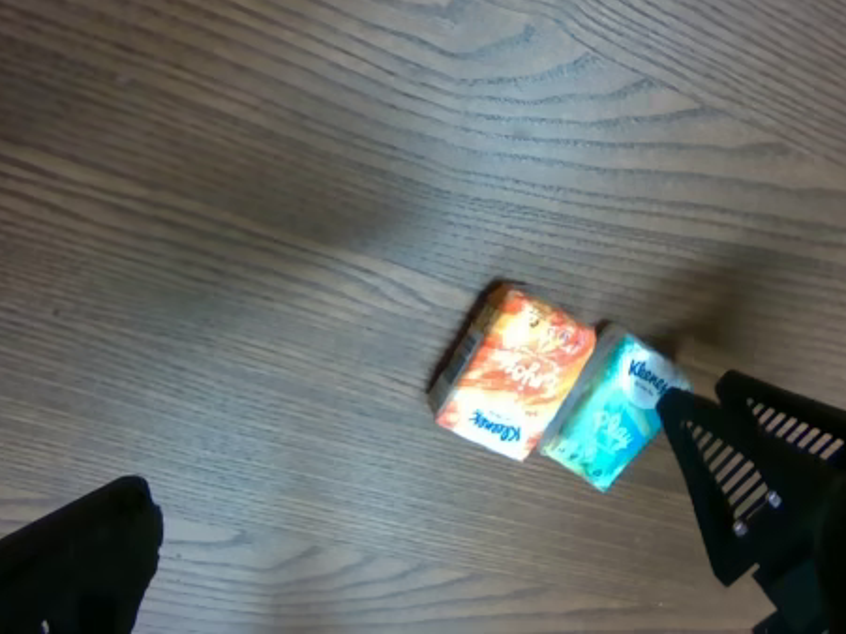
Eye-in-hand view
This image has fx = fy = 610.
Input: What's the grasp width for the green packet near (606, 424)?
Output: 4.7 cm
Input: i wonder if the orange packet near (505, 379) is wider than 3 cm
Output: yep
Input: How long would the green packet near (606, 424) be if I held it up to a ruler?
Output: 7.2 cm
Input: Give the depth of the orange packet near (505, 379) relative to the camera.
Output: 28.7 cm
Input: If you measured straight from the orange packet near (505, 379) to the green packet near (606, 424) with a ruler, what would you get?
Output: 5.9 cm
